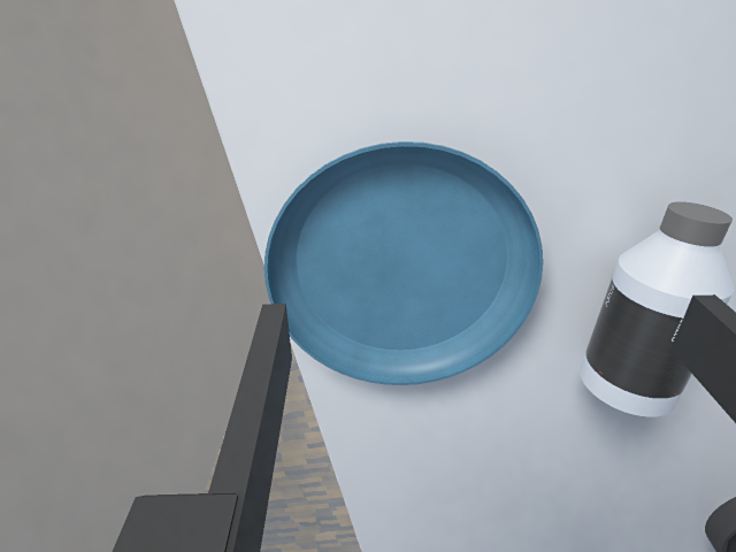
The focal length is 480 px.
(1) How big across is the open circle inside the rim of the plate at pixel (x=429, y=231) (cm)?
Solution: 16.2
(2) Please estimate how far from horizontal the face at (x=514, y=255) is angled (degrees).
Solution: 30
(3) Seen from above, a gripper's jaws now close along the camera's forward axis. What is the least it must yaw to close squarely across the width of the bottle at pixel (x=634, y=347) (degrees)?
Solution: 87
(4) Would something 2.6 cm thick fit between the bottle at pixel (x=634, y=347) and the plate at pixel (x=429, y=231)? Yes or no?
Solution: Yes
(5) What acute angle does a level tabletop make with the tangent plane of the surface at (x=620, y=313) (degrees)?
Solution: 71
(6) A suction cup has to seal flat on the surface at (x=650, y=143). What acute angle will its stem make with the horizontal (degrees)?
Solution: 90
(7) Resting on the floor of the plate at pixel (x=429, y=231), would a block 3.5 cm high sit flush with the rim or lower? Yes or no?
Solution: No
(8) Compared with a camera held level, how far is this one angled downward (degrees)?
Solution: 60
